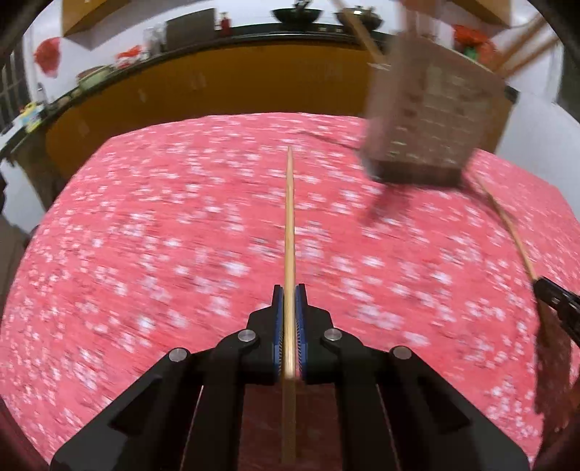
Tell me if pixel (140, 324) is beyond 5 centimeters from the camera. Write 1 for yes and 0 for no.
1
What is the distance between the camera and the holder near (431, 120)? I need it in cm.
14.5
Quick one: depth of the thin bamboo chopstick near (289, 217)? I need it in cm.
14.4
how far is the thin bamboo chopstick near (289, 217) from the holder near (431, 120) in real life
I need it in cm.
15.1
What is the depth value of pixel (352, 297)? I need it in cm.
12.9
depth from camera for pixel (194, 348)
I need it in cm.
10.8
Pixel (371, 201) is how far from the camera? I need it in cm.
18.2
